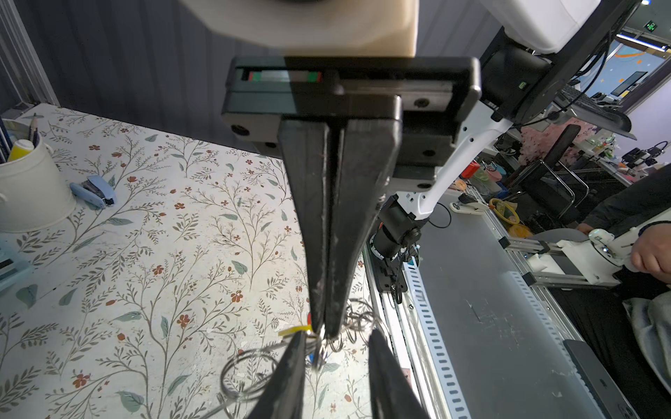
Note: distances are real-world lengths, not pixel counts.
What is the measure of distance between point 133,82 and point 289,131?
66.9cm

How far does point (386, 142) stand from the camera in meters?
0.08

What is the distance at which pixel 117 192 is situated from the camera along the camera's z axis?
42.9cm

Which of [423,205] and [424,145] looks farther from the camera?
[423,205]

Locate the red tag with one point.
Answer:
[309, 318]

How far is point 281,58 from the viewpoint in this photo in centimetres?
9.8

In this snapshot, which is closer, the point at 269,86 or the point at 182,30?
the point at 269,86

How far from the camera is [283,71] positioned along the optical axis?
0.10m

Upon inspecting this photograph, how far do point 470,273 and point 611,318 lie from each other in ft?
1.73

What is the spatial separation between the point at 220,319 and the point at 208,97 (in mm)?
483

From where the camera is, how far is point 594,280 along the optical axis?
0.77 meters

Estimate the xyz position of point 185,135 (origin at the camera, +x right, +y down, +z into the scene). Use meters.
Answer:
(-0.404, -0.187, 0.632)

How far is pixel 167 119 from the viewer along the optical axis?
59.7 centimetres

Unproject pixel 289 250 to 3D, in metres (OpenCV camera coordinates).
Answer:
(-0.092, 0.078, 0.475)

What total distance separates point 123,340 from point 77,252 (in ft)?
0.50

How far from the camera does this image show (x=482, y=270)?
0.64m

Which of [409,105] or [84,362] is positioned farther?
[84,362]

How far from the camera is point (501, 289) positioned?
0.62 meters
